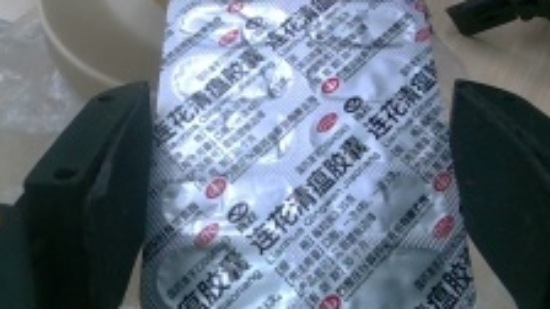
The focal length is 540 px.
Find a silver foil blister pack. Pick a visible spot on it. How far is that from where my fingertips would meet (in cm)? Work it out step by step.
Where the fingertips would meet: pixel (296, 121), depth ≈ 11.4 cm
Silver foil blister pack: pixel (305, 236), depth ≈ 8.8 cm
Ahead = object depth - fingertip depth = 8.8 - 11.4 = -2.6 cm
Right of the fingertips ≈ 0.0 cm
Down from the fingertips ≈ 1.8 cm
Total distance = √(ahead² + right² + down²) = √((-2.6)² + 0.0² + 1.8²) = 3.2 cm
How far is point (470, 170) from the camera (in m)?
0.090
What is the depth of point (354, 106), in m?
0.098
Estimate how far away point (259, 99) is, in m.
0.099
